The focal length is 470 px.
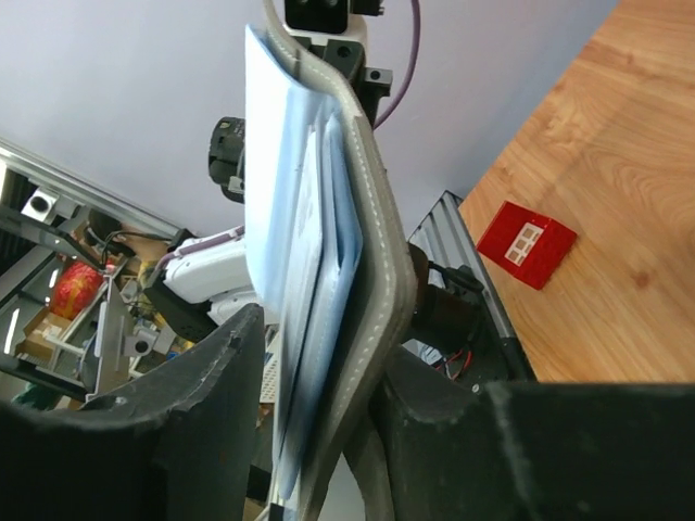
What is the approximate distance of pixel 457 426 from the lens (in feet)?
0.133

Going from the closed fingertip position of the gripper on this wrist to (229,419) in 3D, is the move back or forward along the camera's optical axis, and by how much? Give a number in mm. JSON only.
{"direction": "back", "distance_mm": 55}

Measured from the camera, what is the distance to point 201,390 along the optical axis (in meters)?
0.079

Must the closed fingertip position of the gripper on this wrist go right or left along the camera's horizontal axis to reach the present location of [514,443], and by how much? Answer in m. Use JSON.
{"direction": "right", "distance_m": 0.024}

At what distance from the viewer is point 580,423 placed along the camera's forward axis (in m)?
0.033

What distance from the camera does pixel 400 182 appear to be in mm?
756

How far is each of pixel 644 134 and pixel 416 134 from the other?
33.6cm

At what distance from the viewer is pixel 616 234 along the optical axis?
401 millimetres

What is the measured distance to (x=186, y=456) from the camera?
0.216ft

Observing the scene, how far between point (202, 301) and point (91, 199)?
14.69 inches

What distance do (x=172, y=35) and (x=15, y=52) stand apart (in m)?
0.243

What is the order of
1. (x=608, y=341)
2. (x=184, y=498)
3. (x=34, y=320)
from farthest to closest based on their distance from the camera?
(x=34, y=320) → (x=608, y=341) → (x=184, y=498)

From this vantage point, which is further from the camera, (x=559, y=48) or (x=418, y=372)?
(x=559, y=48)

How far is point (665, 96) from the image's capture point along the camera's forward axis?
1.392 feet

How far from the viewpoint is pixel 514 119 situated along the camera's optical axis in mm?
692

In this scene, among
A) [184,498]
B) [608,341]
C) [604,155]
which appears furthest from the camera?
[604,155]

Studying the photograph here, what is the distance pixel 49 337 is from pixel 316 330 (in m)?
4.944

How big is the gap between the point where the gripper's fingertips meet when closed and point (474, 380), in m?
0.362

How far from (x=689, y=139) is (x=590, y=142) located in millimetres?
117

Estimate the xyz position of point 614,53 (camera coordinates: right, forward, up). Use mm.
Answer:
(296, 526, 230)

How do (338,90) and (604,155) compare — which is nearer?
(338,90)

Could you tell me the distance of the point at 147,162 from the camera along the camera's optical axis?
0.741 meters

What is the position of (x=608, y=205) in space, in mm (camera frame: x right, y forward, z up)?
(234, 426, 49)

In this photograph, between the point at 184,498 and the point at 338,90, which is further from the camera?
the point at 338,90

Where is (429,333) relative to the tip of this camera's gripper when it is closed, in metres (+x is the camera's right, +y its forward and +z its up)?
(0.097, 0.336, -0.058)

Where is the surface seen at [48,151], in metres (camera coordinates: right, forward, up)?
(-0.490, 0.735, 0.179)

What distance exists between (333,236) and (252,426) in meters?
0.060
